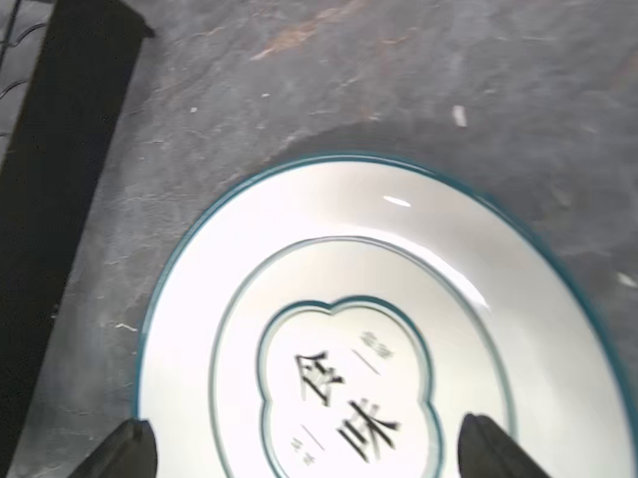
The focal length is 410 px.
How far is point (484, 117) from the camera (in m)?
0.17
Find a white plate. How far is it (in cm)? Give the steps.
Location: (360, 309)
Edge pixels: (140, 365), (613, 358)
Span in pixels = sqrt((613 - 140)^2 + (365 - 358)^2) = 473 px
Actual span: about 19.3 cm
Depth = focal length * actual span / span in pixels = 410 * 19.3 / 473 = 16.7 cm
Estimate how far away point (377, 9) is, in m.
0.19
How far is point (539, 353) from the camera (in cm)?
14.2
